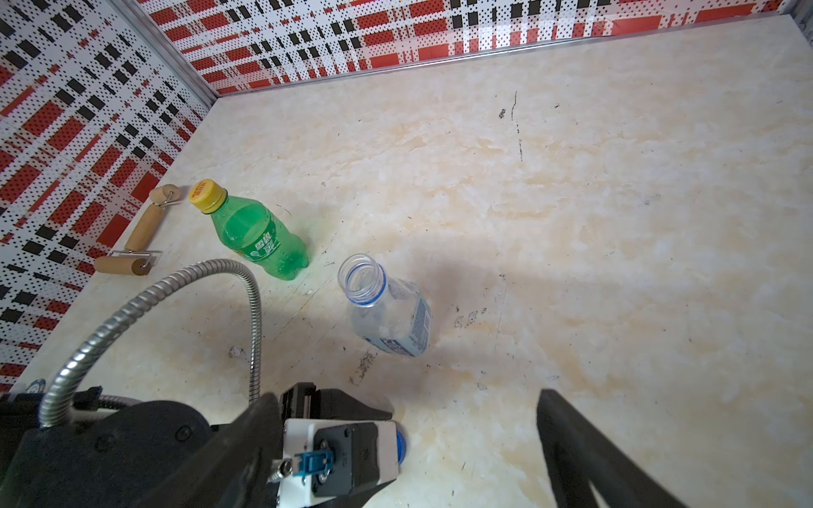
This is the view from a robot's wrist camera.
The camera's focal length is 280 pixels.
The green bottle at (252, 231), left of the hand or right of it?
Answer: Left
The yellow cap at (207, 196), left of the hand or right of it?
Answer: Left
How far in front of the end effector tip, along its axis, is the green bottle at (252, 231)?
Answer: 0.237 m
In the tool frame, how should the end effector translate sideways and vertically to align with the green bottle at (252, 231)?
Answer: Left by 0.183 m, down by 0.041 m
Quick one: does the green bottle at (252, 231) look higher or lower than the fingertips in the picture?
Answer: Higher
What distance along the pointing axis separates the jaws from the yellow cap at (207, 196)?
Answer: 0.214 m
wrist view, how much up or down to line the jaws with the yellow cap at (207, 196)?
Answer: Up by 0.005 m
